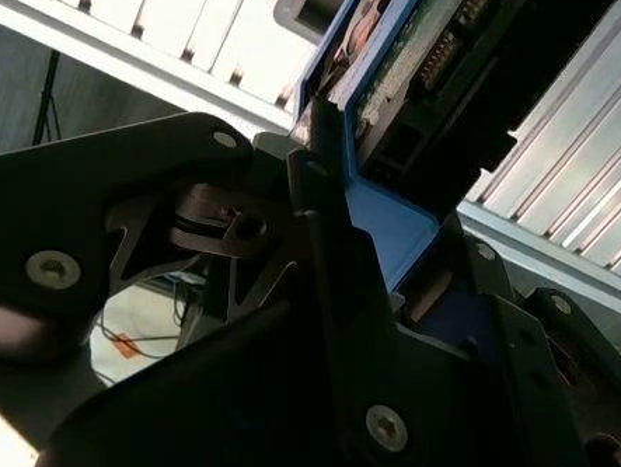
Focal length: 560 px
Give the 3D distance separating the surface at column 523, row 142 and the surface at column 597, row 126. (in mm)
62
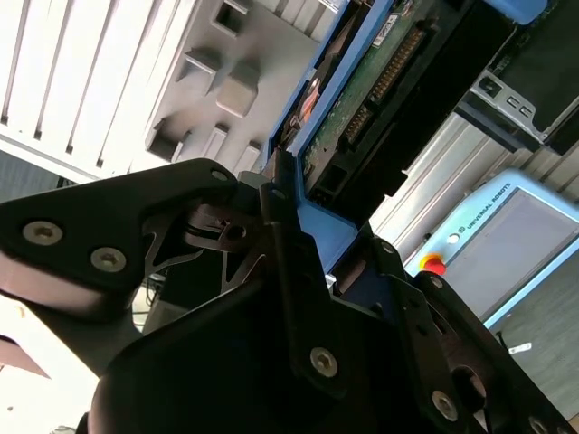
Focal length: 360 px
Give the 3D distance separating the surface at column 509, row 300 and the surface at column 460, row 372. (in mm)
611
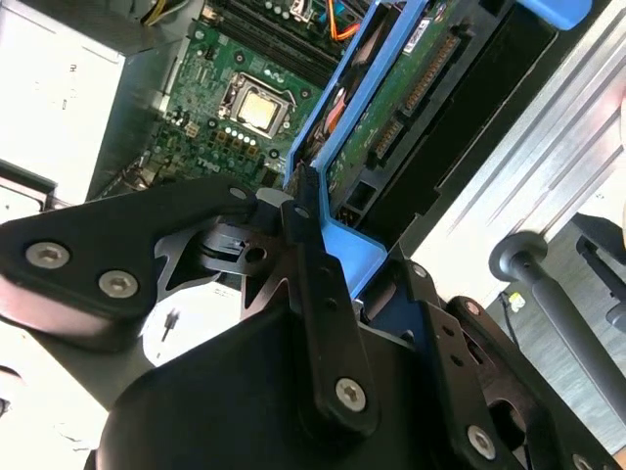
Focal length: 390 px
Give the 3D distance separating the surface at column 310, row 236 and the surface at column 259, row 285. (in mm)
20
